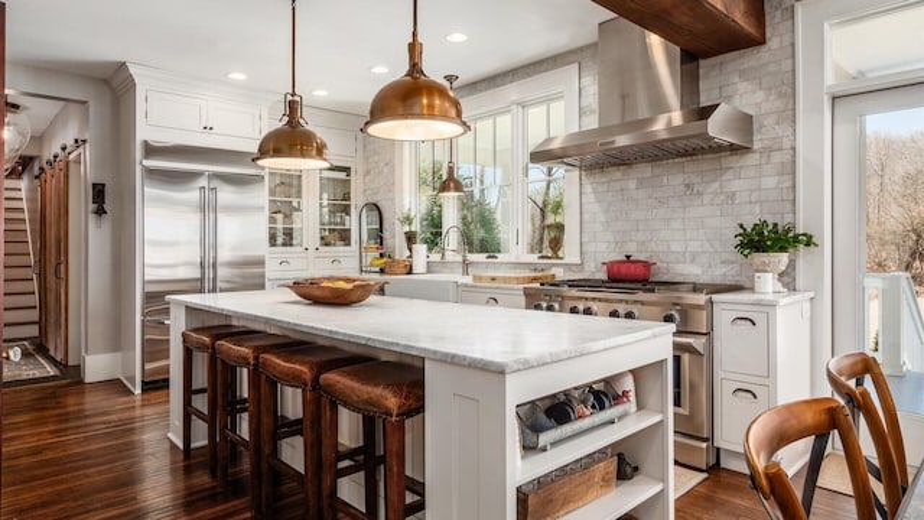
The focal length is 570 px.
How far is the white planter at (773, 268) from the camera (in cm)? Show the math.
Opposite edges: (747, 258), (789, 258)
Physical size: about 23.1 cm
Size in the image = 789 - 747 = 42 px
Distance = focal length * physical size / size in the image = 570 * 23.1 / 42 = 313.5 cm
